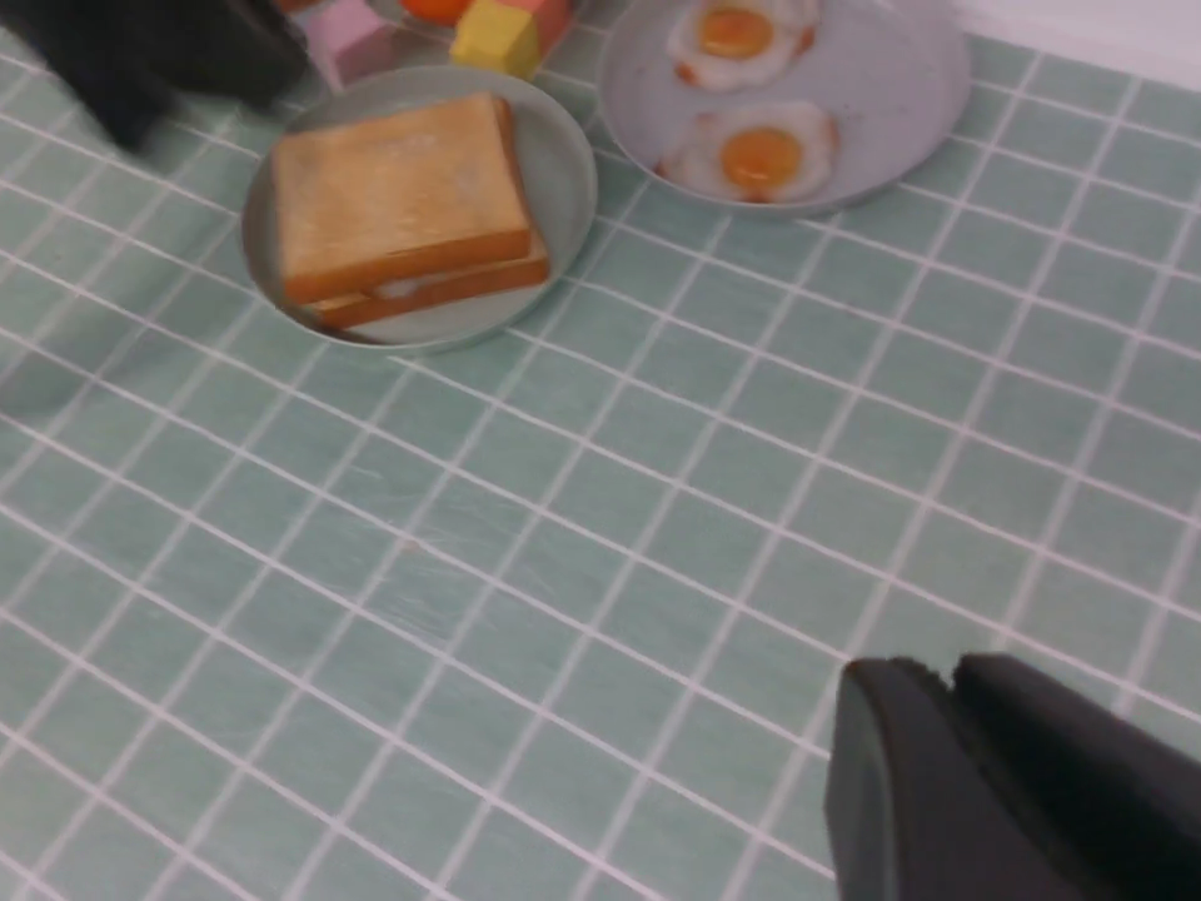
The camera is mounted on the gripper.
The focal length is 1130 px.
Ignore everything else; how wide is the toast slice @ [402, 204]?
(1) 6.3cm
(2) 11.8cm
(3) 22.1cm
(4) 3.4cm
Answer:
2
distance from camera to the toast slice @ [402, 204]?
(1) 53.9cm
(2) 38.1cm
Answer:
1
